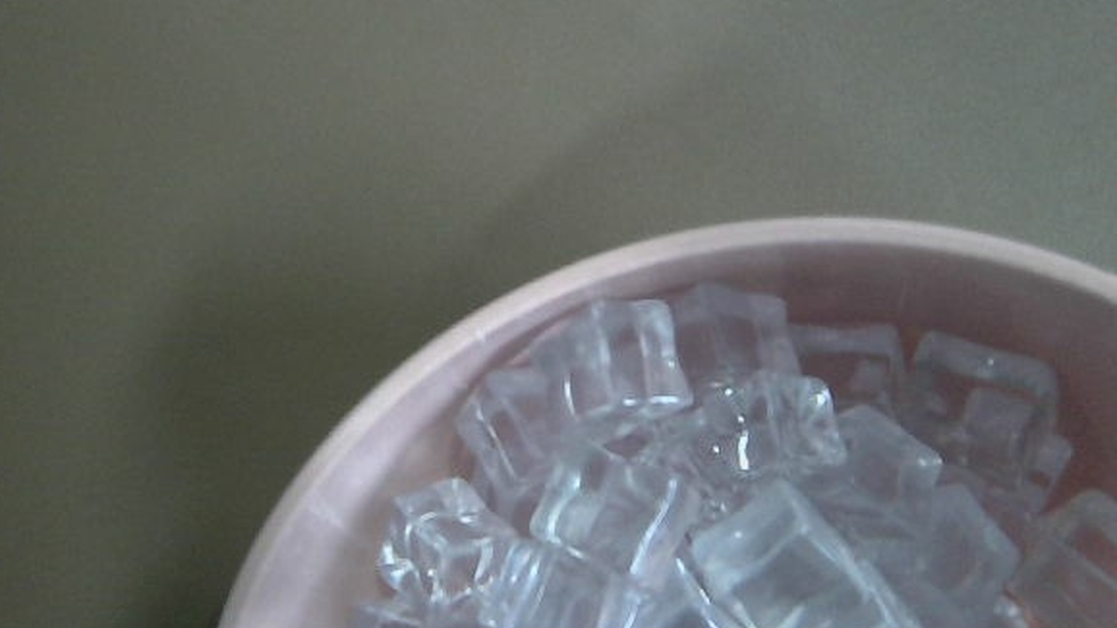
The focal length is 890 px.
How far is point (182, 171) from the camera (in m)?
0.237
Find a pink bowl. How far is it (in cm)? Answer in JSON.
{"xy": [990, 290], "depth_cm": 14.5}
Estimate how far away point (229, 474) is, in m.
0.244
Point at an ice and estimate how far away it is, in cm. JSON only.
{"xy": [857, 358], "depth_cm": 18.6}
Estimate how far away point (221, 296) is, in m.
0.239
